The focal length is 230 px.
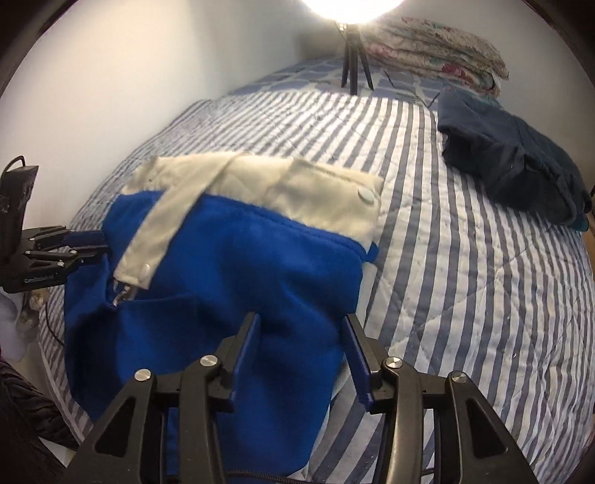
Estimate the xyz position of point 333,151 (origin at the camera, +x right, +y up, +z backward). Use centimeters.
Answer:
(4.6, 14.0, -28.4)

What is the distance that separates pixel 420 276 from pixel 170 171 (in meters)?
0.263

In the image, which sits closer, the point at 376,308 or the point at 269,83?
the point at 376,308

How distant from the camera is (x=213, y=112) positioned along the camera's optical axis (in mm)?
440

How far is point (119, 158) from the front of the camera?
42.2 centimetres

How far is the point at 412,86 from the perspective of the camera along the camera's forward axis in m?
0.483

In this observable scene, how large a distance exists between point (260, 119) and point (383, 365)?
43.3 cm

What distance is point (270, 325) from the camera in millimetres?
123

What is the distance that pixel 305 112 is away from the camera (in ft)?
1.198

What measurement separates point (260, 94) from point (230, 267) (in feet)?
1.704

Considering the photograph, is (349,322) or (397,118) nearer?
(349,322)

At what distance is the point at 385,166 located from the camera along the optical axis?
256 millimetres

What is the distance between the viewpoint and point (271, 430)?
0.094m

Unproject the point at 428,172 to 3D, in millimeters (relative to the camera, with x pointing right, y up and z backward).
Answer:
(162, 104, -240)

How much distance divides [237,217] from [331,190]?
0.240 feet

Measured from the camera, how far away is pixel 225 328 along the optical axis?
0.420 ft

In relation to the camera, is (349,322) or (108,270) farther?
(108,270)
